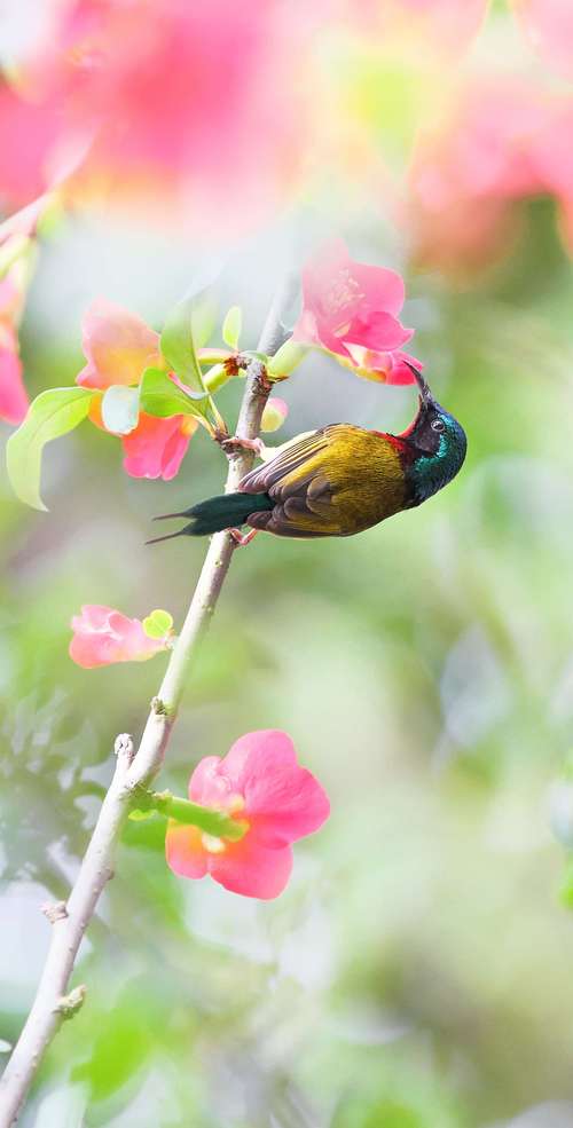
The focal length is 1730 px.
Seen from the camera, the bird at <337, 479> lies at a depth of 47.4 cm.
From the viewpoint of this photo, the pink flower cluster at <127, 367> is 44.8 cm away.
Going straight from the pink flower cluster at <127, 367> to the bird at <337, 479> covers 6.7 cm.
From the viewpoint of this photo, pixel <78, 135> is 43.9 cm away.
